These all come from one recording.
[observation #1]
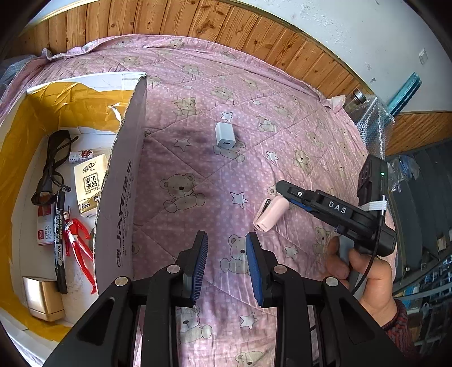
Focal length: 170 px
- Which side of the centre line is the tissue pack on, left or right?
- Left
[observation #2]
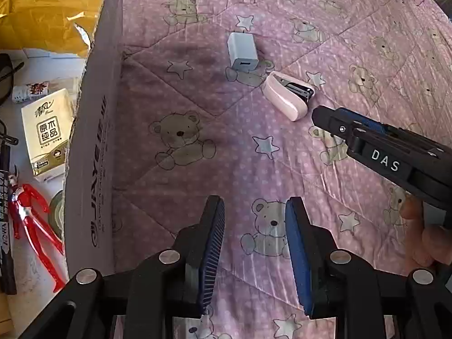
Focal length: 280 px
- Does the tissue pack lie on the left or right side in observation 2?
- Left
